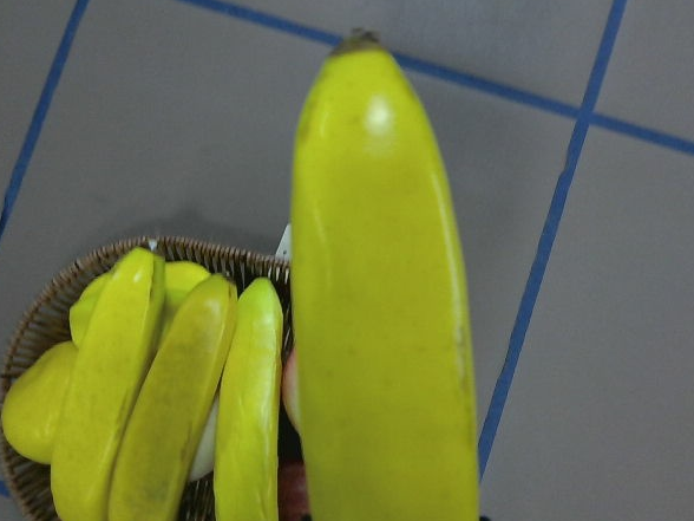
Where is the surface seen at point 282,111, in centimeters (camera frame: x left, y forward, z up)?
(5.0, 42.0, 11.5)

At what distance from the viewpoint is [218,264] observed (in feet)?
1.241

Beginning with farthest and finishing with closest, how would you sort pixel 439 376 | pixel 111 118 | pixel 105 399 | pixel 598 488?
pixel 111 118 → pixel 598 488 → pixel 105 399 → pixel 439 376

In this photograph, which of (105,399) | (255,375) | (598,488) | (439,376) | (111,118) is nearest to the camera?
(439,376)

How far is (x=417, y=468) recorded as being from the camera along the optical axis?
111 mm

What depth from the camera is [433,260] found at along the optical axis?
0.368 feet

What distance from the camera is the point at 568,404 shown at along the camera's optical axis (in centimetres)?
40.2

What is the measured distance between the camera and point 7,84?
428 mm

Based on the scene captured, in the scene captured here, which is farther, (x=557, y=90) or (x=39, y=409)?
(x=557, y=90)

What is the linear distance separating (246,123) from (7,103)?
0.191 m

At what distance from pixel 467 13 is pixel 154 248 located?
0.963 ft

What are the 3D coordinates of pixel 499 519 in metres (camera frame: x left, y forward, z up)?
(-0.111, 0.399, -0.188)

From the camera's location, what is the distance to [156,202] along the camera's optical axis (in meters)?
0.419

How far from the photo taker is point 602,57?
415 mm

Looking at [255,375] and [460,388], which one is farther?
[255,375]

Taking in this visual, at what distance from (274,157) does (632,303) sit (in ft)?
0.947

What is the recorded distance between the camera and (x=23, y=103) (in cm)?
42.7

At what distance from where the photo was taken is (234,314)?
33.4 centimetres

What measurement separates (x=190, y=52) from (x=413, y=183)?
37.1cm

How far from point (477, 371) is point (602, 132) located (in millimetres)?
203

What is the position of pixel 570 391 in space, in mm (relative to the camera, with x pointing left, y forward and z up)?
(-164, 402, -96)

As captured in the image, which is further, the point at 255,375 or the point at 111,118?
the point at 111,118

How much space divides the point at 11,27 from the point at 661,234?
1.738 ft
